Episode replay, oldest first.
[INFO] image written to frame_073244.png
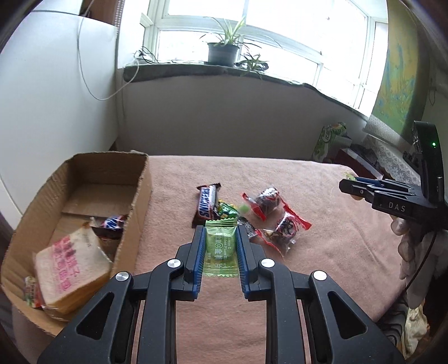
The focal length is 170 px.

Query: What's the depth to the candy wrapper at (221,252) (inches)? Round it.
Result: 4 inches
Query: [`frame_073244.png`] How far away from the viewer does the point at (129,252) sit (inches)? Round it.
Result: 6 inches
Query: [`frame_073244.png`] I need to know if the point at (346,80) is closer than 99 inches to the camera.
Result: Yes
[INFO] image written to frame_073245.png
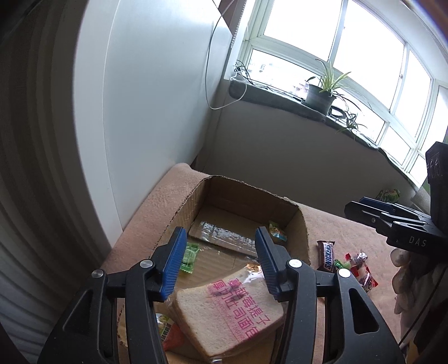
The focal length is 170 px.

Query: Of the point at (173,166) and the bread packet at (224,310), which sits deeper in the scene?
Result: The point at (173,166)
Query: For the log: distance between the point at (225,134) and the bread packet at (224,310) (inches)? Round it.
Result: 28 inches
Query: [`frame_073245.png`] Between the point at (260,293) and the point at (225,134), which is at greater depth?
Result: The point at (225,134)
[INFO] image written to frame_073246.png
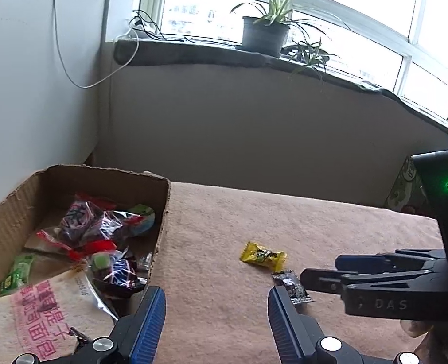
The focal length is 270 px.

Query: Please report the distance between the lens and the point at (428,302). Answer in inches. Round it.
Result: 4 inches
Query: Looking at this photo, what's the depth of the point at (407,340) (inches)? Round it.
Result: 8 inches
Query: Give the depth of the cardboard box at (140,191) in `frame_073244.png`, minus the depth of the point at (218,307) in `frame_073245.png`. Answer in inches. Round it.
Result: 2 inches
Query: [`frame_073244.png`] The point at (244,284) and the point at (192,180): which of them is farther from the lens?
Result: The point at (192,180)
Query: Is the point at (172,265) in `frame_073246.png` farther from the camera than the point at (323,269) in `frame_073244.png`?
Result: Yes
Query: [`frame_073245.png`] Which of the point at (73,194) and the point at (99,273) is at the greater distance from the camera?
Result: The point at (73,194)
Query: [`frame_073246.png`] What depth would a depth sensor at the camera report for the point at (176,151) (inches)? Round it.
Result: 33 inches
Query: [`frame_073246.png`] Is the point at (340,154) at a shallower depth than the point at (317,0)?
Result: Yes
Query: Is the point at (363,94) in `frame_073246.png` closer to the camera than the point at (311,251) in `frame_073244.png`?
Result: No
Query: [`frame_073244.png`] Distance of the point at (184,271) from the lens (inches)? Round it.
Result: 3 inches
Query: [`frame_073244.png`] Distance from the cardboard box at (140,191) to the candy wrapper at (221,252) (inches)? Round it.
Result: 5 inches
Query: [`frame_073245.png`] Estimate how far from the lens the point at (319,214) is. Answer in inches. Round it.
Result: 14 inches
